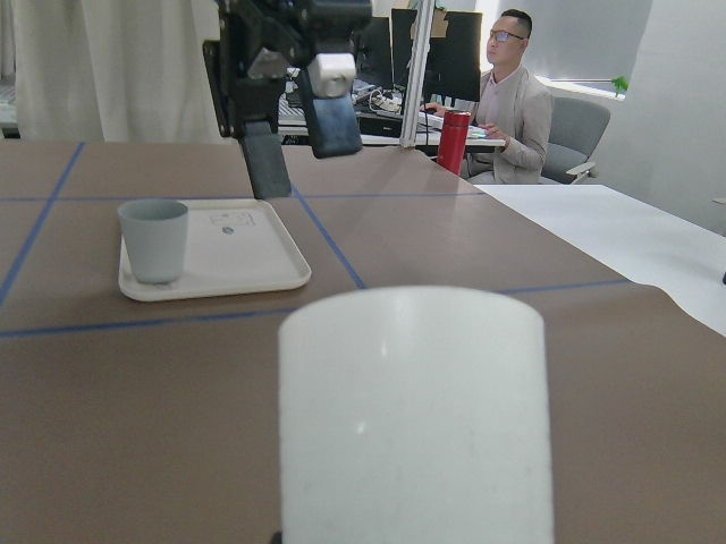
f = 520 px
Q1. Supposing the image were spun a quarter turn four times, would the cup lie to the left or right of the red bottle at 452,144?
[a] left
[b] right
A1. a

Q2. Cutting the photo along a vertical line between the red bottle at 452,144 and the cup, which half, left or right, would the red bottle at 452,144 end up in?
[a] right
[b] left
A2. a

